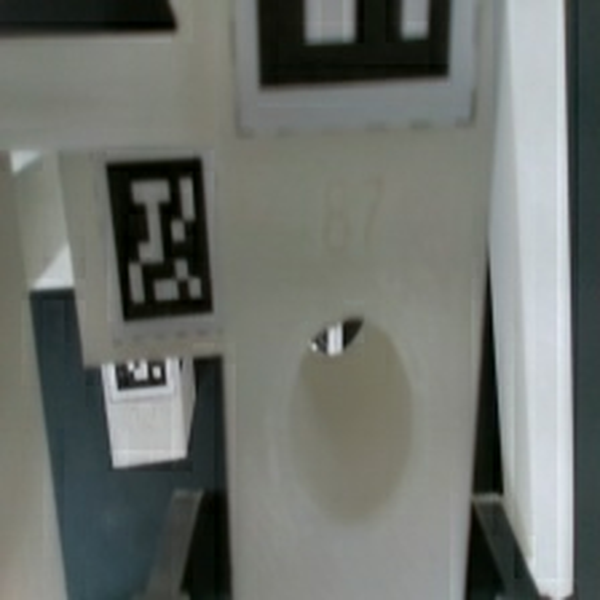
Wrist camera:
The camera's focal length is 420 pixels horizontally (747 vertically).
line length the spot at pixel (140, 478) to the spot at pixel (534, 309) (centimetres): 19.1
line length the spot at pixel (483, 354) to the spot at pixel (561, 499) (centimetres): 5.1
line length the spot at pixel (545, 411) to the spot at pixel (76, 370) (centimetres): 21.7
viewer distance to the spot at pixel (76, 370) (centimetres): 20.2
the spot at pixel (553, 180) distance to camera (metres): 0.168
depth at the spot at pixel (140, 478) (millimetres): 217
